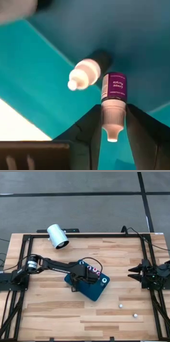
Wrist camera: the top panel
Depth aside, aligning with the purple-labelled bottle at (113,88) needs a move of 0.1 cm left and 1.7 cm up.
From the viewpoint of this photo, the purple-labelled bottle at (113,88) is 10.5 cm away.
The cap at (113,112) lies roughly 1.3 cm from the fingertips.
